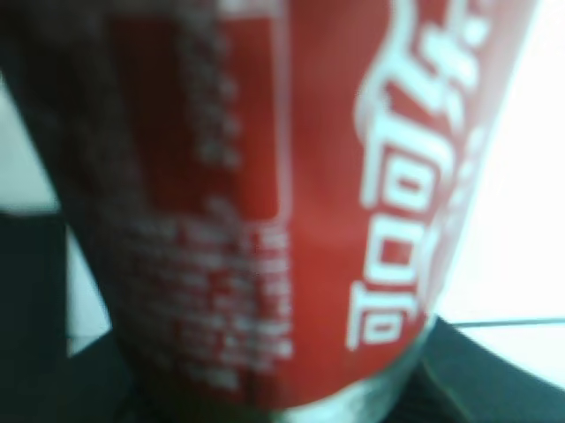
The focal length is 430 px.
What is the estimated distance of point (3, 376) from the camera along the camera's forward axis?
0.235 metres

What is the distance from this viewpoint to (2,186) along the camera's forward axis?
0.805 feet

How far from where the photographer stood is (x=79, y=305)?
29.2 cm

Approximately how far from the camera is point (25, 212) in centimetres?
25.8

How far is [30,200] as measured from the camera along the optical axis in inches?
10.37

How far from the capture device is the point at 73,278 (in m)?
0.290
